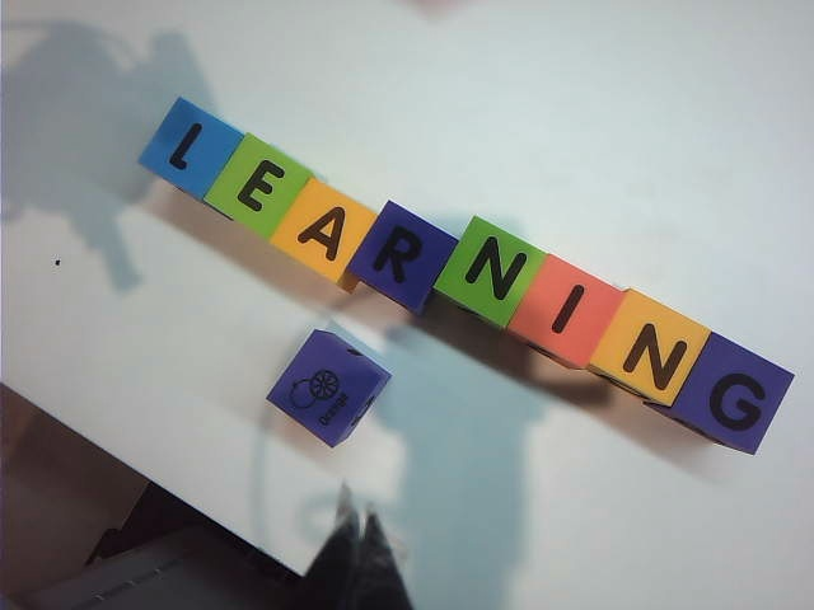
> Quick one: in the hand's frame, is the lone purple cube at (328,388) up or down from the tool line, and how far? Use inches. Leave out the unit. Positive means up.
-5.7
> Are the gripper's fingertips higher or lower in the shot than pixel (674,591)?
higher
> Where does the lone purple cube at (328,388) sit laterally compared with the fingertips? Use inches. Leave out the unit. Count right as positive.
-1.9
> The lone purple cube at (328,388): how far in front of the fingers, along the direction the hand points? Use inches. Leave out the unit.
8.2
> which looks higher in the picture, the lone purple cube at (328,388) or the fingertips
the lone purple cube at (328,388)
